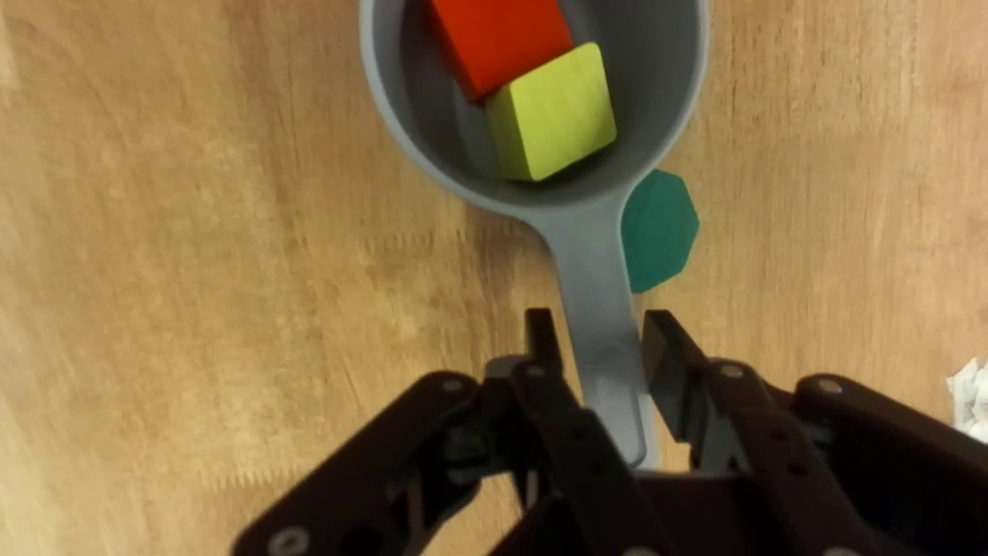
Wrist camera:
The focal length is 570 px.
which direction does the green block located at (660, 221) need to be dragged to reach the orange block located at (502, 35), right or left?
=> left
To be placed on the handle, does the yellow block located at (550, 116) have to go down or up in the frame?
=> down
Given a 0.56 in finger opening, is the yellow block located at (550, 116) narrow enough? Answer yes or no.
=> no
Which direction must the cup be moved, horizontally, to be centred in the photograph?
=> left
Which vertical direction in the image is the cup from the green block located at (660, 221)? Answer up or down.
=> up
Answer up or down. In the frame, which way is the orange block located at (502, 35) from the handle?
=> up
